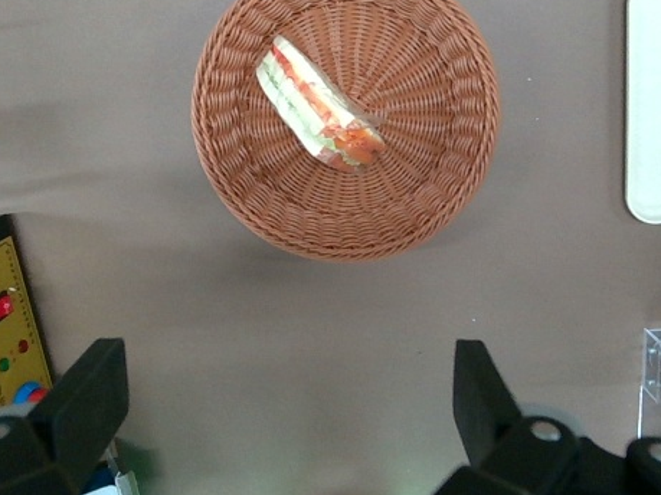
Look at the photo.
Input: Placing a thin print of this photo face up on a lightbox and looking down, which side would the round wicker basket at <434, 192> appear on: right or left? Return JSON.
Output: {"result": "right"}
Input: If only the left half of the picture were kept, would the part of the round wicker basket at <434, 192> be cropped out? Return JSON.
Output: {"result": "yes"}
